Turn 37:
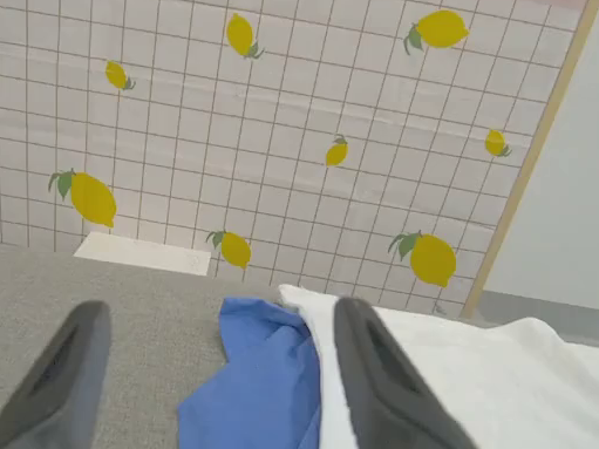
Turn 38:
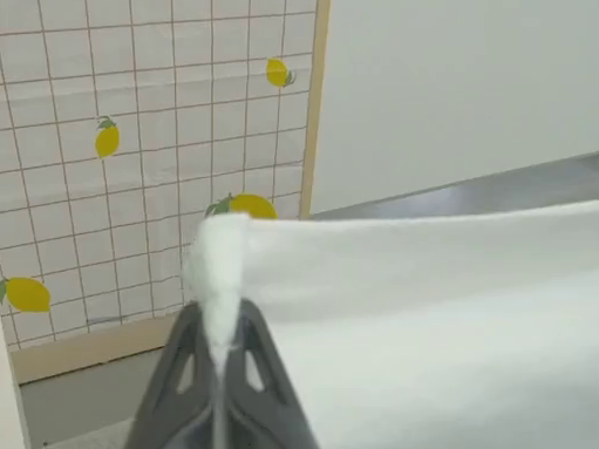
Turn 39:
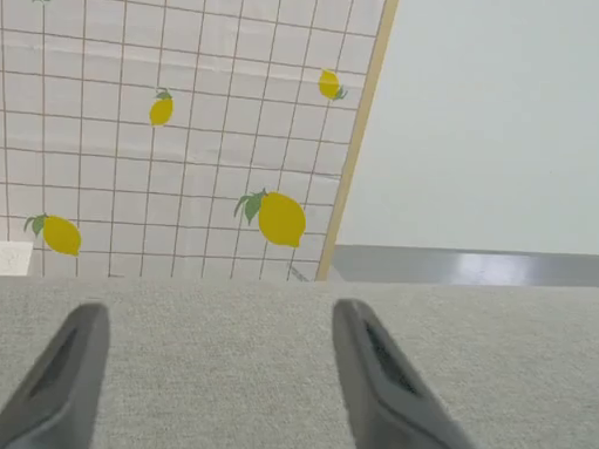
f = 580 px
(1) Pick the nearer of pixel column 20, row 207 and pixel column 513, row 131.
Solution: Pixel column 20, row 207
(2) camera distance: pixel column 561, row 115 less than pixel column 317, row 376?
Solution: No
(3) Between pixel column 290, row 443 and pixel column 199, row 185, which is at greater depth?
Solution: Pixel column 199, row 185
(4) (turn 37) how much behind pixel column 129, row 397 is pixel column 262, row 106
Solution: About 601 millimetres
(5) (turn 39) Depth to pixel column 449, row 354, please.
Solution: About 332 millimetres
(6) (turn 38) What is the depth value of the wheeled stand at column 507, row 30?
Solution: About 1201 millimetres
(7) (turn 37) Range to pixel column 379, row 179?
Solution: About 973 millimetres
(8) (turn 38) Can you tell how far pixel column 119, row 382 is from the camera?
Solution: About 816 millimetres
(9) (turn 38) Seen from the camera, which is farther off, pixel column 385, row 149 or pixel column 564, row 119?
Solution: Pixel column 564, row 119
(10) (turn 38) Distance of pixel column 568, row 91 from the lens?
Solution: About 1384 millimetres
